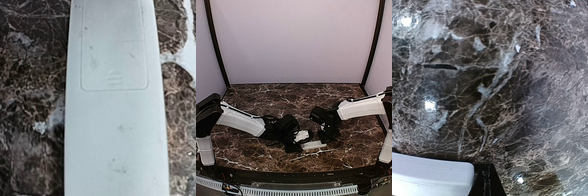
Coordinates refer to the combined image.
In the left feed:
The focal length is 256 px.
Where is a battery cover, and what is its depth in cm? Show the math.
Pixel: (114, 37)
Edge pixels: (64, 144), (166, 141)
Apparent size = √((166 − 64)² + (144 − 141)²) = 102 px
Physical size ≈ 3.4 cm
Distance = focal length × physical size / apparent size = 256 × 3.4 / 102 = 8.5 cm
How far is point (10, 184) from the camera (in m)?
0.10
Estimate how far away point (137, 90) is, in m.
0.09
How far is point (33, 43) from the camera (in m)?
0.12
